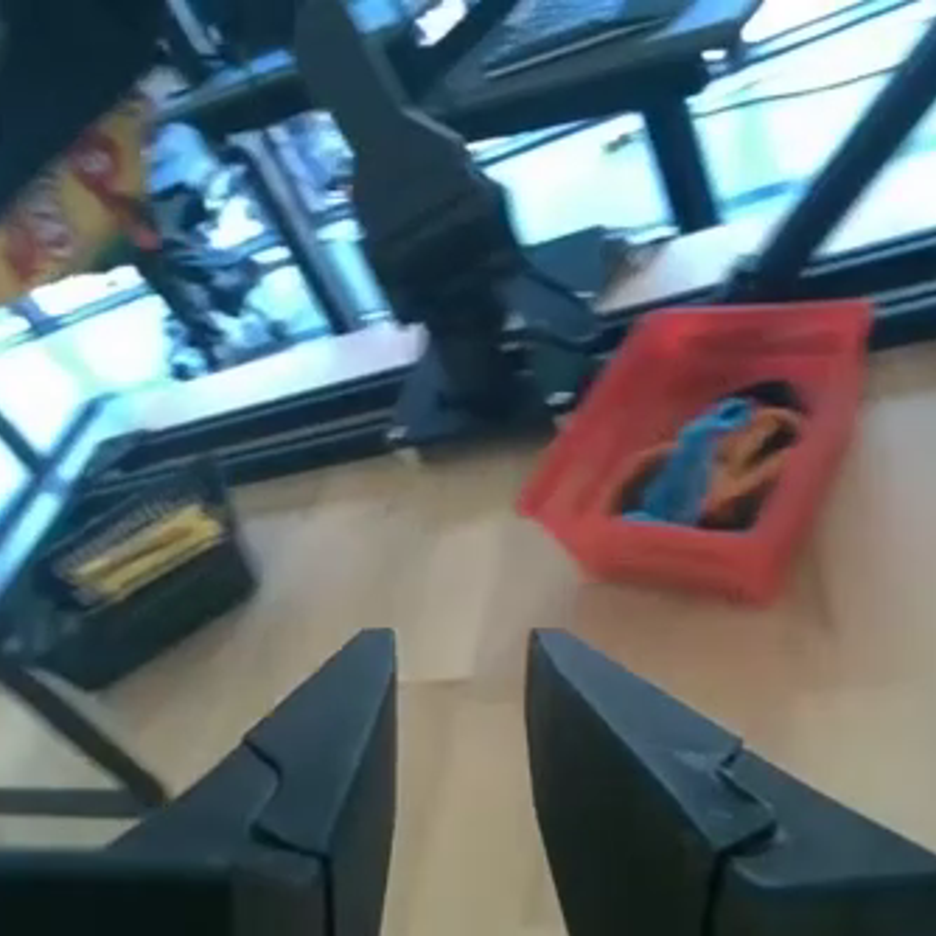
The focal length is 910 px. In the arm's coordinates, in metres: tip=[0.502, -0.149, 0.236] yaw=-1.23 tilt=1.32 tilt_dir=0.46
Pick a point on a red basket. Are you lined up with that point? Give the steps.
Red basket: at (696, 351)
Spot straight below the gripper: below the picture
Gap right in the picture ≈ 0.092 m
Gap up in the picture ≈ 0.357 m
Picture right, in the arm's axes = (cos(yaw), sin(yaw)) = (cos(-1.23), sin(-1.23)) = (0.334, -0.942)
Picture up, in the arm's axes = (-sin(yaw), cos(yaw)) = (0.942, 0.334)
Move = gap right × picture right + gap up × picture up = 0.092 × (0.334, -0.942) + 0.357 × (0.942, 0.334) = (0.367, 0.033) m
Goal = tip + move = (0.502, -0.149) + (0.367, 0.033) = (0.869, -0.116) m
Distance to move = √(0.367² + 0.033²) = 0.368 m
Lined up (within 0.02 m)? 0.368 ≥ 0.02, so no
